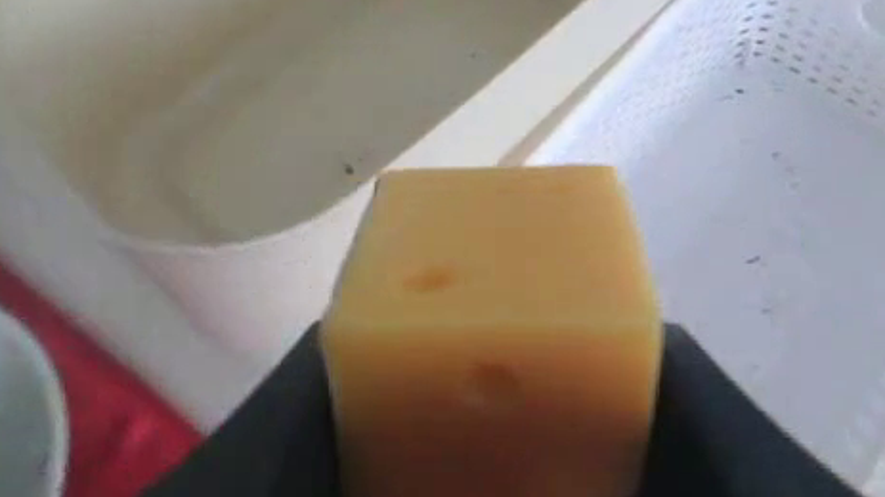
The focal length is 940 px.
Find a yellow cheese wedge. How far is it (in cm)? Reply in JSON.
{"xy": [492, 327], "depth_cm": 8.9}
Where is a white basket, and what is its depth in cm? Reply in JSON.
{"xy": [859, 148], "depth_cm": 38.5}
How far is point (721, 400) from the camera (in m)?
0.10
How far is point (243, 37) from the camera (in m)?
0.42
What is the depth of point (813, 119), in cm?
39.3
